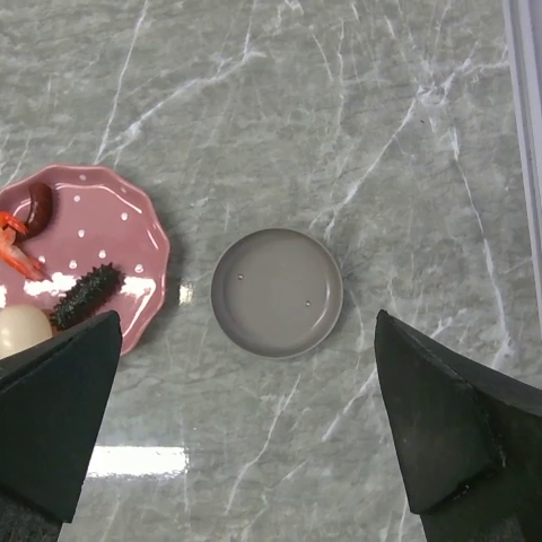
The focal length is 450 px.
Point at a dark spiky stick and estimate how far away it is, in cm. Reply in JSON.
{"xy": [85, 296], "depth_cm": 38.5}
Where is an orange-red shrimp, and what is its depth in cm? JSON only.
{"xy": [9, 242], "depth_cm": 40.6}
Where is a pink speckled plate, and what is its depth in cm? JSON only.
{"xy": [106, 220], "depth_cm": 41.6}
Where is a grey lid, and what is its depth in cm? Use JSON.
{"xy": [277, 291], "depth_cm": 39.3}
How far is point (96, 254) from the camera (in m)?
0.411
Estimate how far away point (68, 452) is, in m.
0.112
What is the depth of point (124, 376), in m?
0.400
